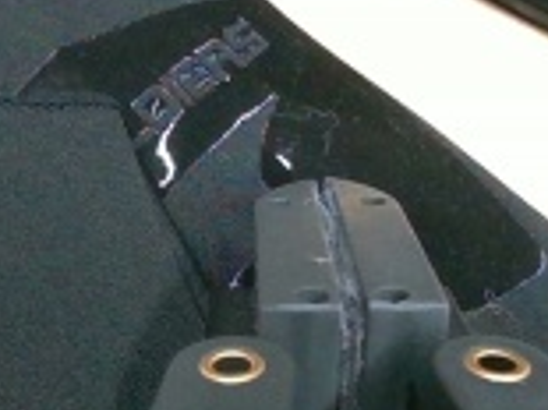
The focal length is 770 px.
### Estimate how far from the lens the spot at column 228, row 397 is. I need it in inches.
Roughly 2.8 in.

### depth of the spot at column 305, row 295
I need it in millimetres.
I'd say 86 mm.

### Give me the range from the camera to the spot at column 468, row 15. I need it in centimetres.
Close to 15.6 cm.

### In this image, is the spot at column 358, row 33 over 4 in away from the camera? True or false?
True

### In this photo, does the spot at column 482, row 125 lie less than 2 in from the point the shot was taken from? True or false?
False

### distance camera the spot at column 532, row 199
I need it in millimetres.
128 mm or so.

